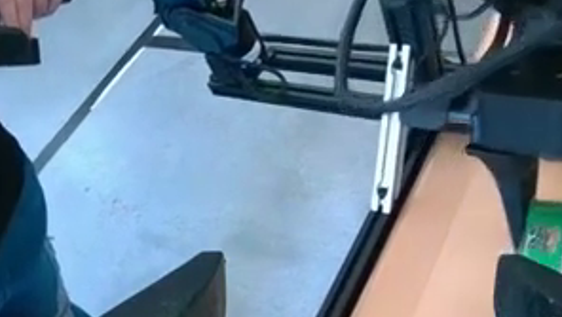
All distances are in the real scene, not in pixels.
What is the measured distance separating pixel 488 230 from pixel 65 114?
7.025 feet

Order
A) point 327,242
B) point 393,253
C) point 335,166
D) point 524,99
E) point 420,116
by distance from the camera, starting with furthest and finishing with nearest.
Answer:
point 335,166 > point 327,242 > point 393,253 > point 420,116 > point 524,99

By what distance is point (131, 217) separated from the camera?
6.279 feet

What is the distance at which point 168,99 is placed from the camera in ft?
7.39

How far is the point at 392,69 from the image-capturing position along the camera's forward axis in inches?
21.81

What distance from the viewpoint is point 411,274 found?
51.8 centimetres

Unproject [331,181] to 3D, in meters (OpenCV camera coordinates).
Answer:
(0.144, 0.065, 1.735)

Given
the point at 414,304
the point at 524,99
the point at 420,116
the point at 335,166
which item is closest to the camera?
the point at 524,99

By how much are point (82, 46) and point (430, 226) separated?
7.964 ft

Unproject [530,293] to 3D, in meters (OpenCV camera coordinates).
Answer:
(0.037, 0.020, 0.089)

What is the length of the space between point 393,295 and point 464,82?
0.26 meters

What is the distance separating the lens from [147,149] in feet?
6.90

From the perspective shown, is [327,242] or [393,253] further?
[327,242]

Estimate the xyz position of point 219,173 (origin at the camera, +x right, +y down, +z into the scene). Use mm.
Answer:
(-187, 48, 1908)

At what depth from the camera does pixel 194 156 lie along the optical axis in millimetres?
1999

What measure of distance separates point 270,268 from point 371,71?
3.347 ft

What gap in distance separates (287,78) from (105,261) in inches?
50.12

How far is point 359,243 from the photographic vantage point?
1.804ft

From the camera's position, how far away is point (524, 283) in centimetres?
9.1

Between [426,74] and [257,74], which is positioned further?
[257,74]

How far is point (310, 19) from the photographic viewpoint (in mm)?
2276

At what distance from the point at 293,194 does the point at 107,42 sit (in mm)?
1321
